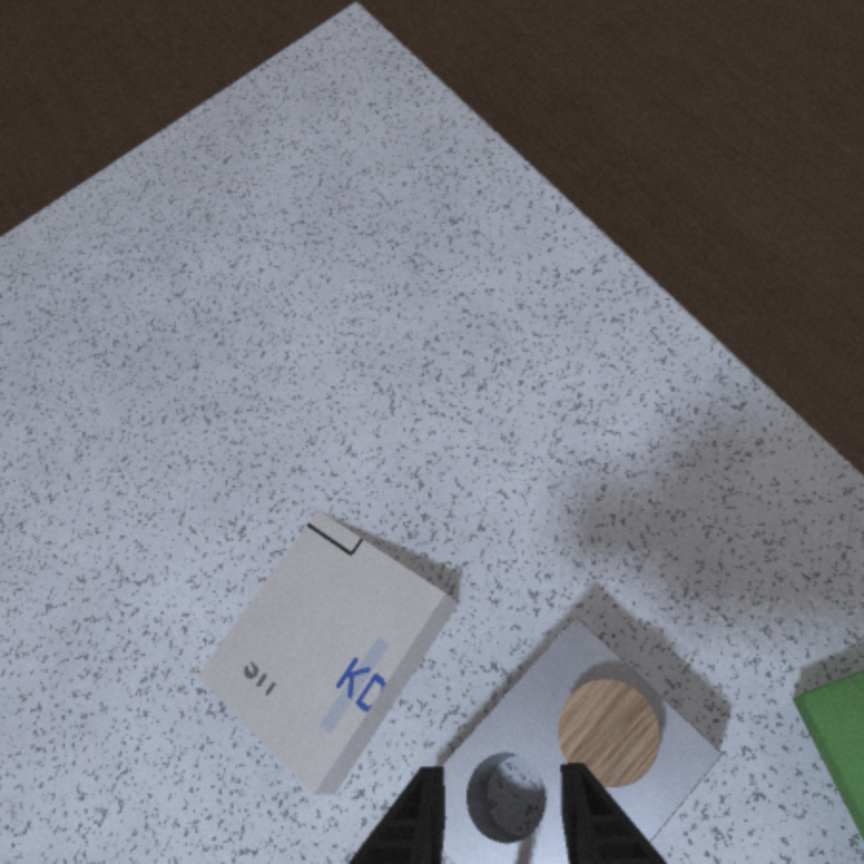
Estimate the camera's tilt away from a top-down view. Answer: Approximately 28°.
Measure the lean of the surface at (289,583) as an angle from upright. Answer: Approximately 75°.
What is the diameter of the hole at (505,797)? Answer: Approximately 3cm.
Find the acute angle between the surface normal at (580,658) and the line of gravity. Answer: Approximately 0°.
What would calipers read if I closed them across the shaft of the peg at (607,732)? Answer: Approximately 3cm.
